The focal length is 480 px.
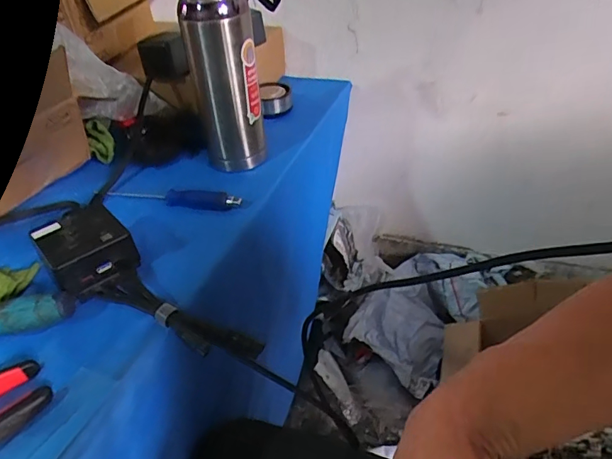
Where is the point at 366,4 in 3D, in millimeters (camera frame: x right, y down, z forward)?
(105, -390, 827)

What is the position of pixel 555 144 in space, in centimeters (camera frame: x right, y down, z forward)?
(41.7, -14.1, 79.6)

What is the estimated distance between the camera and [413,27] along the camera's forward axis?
869 millimetres

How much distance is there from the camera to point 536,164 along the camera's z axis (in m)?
0.839

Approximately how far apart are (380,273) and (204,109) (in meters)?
0.557

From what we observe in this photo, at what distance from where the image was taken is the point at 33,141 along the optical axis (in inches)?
22.29

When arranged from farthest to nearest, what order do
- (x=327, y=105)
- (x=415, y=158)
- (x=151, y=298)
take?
1. (x=415, y=158)
2. (x=327, y=105)
3. (x=151, y=298)

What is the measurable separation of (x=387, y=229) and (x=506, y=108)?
340mm

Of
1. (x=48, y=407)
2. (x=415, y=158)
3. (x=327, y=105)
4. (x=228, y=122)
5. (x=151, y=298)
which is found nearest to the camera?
(x=48, y=407)

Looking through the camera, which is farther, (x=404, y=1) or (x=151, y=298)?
(x=404, y=1)

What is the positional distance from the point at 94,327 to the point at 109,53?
1.610ft

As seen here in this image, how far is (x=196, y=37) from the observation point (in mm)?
524

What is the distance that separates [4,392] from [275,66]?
2.169ft

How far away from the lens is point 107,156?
0.648 meters

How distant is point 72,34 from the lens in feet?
2.098

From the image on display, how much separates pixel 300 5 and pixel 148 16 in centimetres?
26.3

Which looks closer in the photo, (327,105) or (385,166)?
(327,105)

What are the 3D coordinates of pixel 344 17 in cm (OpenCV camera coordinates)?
(6.3, -34.9, 78.7)

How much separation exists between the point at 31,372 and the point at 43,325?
43 millimetres

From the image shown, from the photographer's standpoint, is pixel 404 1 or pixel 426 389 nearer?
pixel 404 1

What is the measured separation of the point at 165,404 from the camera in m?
0.417

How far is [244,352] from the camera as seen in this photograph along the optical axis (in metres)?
0.399

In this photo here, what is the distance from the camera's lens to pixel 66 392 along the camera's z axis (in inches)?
14.33
